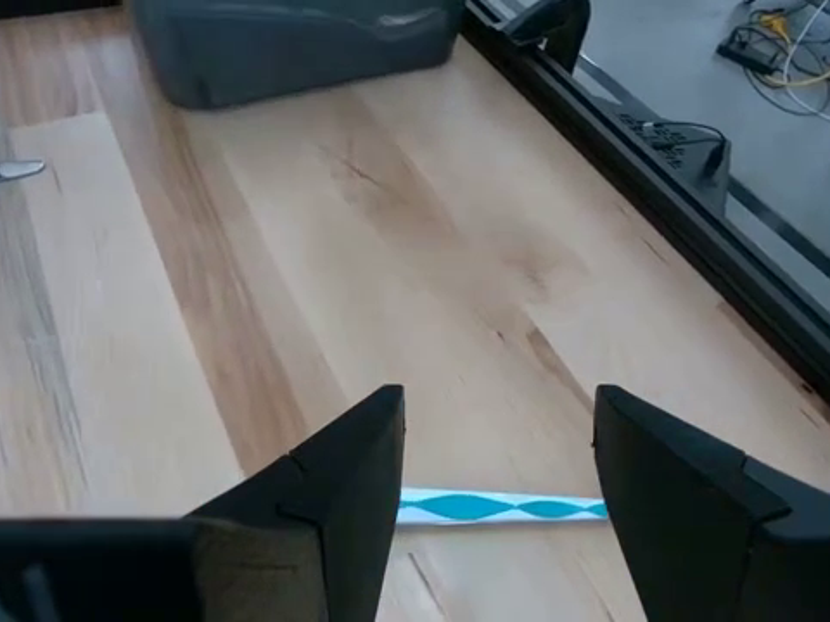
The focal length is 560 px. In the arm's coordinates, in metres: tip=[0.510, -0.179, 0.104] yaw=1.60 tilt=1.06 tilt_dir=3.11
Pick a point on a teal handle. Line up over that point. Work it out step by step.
Teal handle: pixel (504, 508)
Where the gripper would land: (451, 558)
Gap right in the picture ≈ 0.016 m
Gap up in the picture ≈ 0.014 m
Picture right, in the arm's axes = (cos(yaw), sin(yaw)) = (cos(1.60), sin(1.60)) = (-0.029, 1.000)
Picture up, in the arm's axes = (-sin(yaw), cos(yaw)) = (-1.000, -0.029)
Move = gap right × picture right + gap up × picture up = 0.016 × (-0.029, 1.000) + 0.014 × (-1.000, -0.029) = (-0.014, 0.016) m
New position = tip + move = (0.510, -0.179) + (-0.014, 0.016) = (0.496, -0.163) m
Length of the move = √((-0.014)² + 0.016²) = 0.021 m
Lined up to begin with (within 0.02 m)? 0.021 ≥ 0.02, so no
